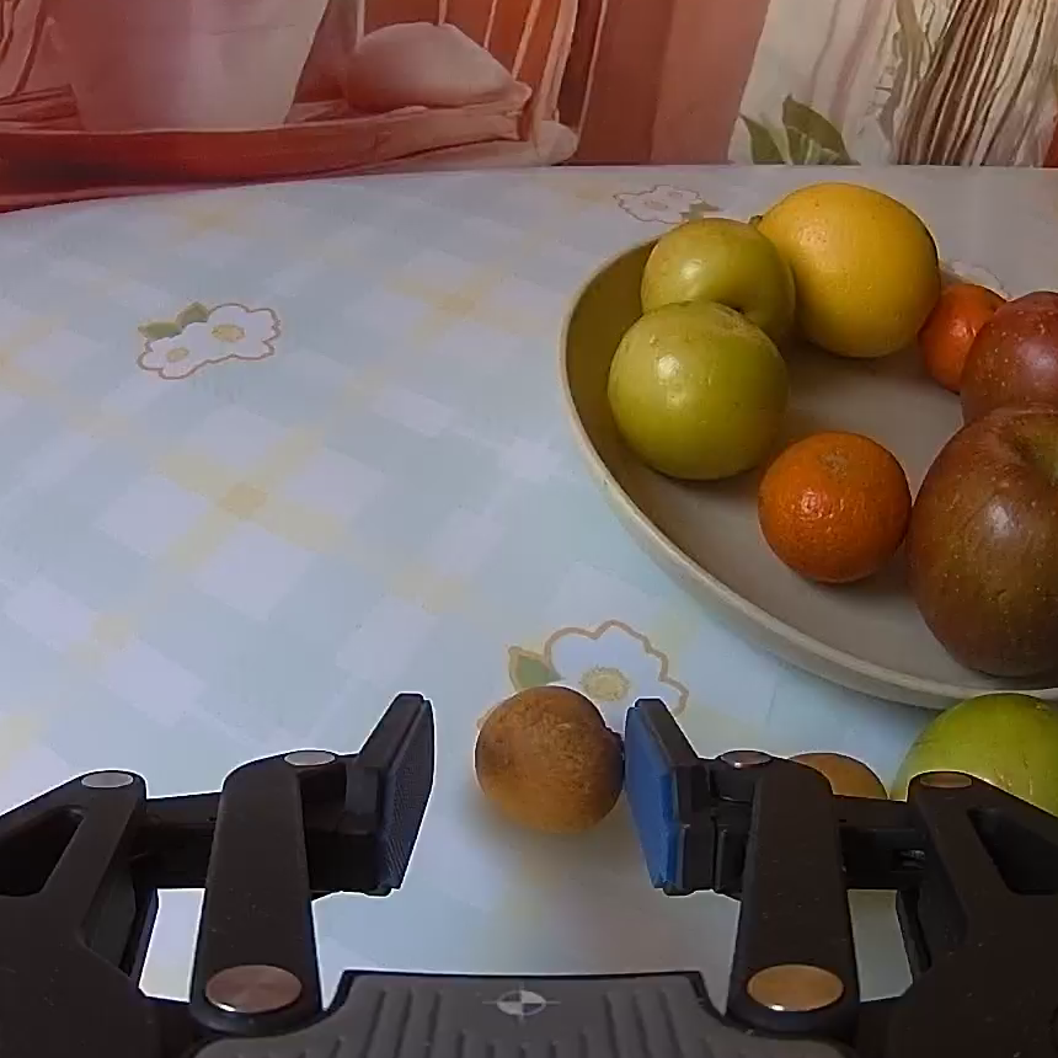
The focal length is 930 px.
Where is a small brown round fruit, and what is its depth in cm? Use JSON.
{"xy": [549, 760], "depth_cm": 14.8}
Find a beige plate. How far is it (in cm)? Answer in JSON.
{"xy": [603, 455], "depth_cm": 21.5}
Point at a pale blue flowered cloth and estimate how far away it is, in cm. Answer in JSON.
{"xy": [51, 468], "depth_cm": 22.3}
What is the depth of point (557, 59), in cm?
45.7
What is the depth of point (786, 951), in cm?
6.4
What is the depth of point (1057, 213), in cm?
44.9
